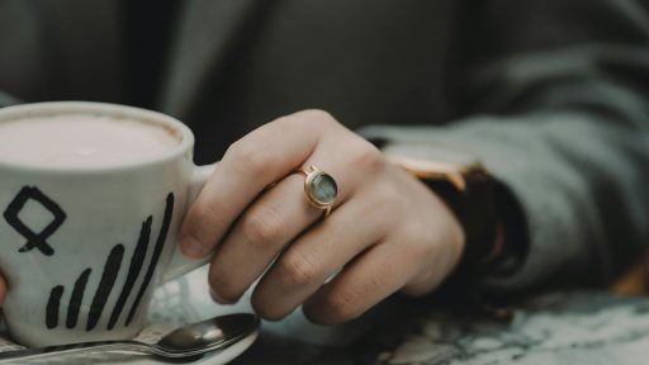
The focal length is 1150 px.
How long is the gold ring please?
About 1.9 centimeters

